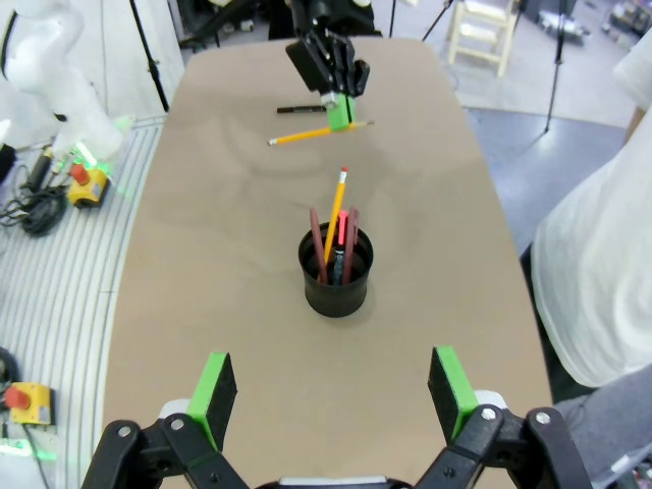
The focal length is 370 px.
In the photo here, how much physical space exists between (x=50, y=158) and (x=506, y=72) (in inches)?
108.94

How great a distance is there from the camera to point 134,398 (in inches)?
16.44

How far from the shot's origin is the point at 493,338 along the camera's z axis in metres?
0.449

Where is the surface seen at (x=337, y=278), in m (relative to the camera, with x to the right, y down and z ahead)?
(0.013, 0.026, 0.436)

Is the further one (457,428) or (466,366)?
(466,366)

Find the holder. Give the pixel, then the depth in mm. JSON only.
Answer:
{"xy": [336, 297], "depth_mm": 421}

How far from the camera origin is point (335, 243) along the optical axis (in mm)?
434

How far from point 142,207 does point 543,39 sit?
369.5 centimetres

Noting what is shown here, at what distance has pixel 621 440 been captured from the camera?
1.077 meters

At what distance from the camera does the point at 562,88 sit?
2201 millimetres

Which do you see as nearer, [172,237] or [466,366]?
[466,366]

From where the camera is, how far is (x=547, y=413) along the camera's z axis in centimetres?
8.7

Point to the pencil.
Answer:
(306, 134)

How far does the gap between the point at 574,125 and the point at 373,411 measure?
2527 millimetres

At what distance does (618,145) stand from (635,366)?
2.407 m

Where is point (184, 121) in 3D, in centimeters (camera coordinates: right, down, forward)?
(-28.3, -26.9, 67.2)

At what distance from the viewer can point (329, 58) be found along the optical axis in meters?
0.368

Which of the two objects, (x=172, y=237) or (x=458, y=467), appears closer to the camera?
(x=458, y=467)

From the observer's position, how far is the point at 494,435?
8.4 centimetres
